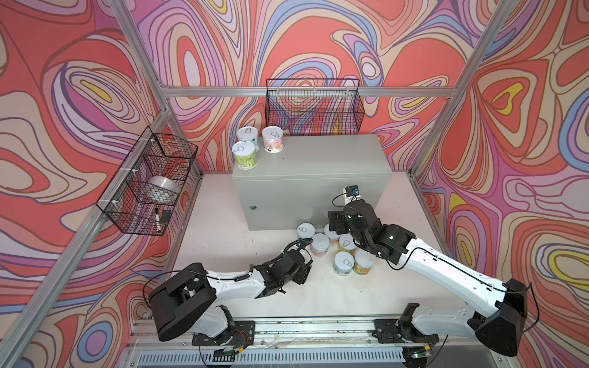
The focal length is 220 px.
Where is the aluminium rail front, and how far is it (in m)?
(288, 334), 0.762 m
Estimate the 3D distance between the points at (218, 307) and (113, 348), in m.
0.354
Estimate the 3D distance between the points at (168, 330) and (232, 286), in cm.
13.8
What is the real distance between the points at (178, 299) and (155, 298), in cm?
4.4
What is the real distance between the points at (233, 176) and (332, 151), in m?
0.360
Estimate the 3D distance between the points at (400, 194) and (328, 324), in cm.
72.6
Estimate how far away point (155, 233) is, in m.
0.701
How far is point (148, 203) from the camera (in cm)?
76.1
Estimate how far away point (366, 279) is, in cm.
87.4
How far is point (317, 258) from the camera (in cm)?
92.3
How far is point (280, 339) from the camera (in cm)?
74.1
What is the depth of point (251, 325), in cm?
75.7
